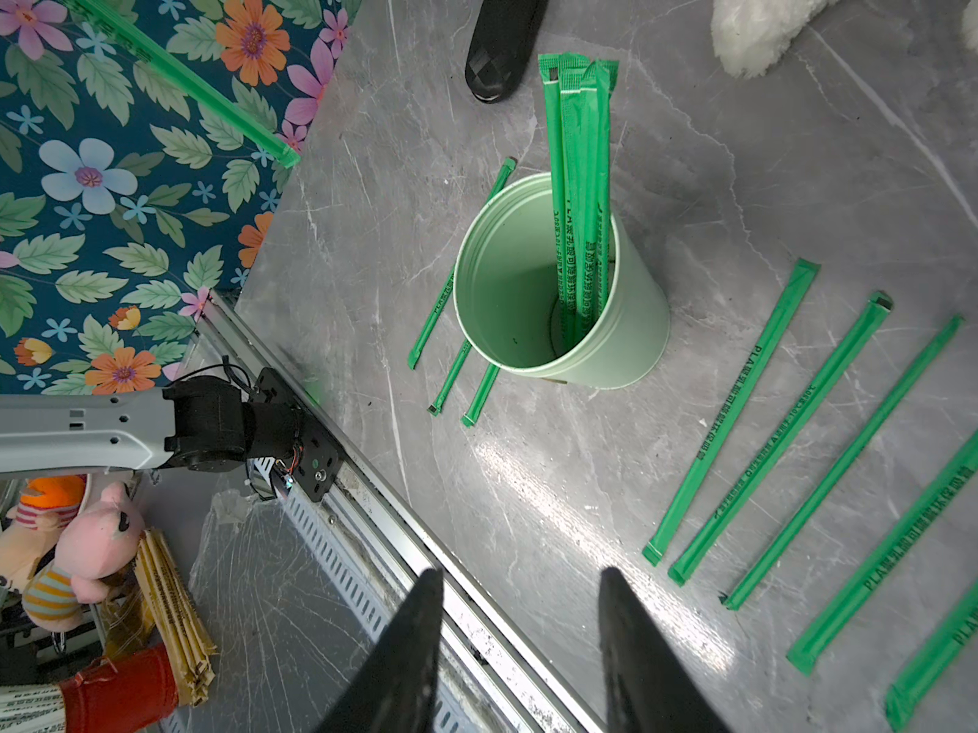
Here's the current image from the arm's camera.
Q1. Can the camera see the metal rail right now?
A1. yes

